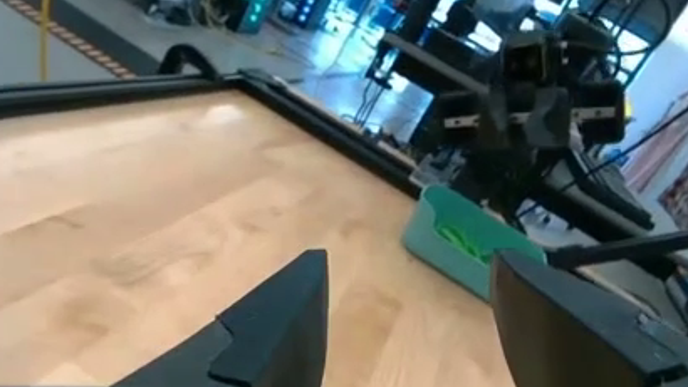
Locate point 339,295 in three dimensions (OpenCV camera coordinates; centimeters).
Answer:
(-0.3, 8.4, 45.1)

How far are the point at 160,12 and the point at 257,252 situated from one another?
4.405 meters

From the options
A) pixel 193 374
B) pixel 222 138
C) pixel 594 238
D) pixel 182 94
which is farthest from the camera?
pixel 594 238

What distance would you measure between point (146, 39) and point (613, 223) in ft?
11.453

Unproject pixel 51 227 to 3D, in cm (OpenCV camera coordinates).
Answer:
(-18.8, 2.2, 35.3)

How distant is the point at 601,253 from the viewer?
704 mm

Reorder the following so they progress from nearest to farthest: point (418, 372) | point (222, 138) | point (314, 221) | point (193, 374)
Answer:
point (193, 374)
point (418, 372)
point (314, 221)
point (222, 138)

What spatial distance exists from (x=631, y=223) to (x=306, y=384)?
1.092 m

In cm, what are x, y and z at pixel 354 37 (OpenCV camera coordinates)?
(10.5, -148.6, 516.1)

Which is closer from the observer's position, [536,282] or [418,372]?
[536,282]

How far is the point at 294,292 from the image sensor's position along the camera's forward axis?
84 millimetres

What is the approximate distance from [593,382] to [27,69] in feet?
9.717

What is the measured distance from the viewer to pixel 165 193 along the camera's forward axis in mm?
455

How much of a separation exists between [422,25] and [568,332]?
1.156 m

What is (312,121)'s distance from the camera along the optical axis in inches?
30.85

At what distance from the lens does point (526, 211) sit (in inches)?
37.10

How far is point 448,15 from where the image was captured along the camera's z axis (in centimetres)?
114.6

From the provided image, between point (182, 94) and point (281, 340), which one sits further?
point (182, 94)

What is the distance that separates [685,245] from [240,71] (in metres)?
0.642

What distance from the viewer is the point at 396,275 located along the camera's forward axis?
531 mm

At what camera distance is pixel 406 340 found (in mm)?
439

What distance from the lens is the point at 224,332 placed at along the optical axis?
71mm

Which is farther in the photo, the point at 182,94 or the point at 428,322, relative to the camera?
the point at 182,94
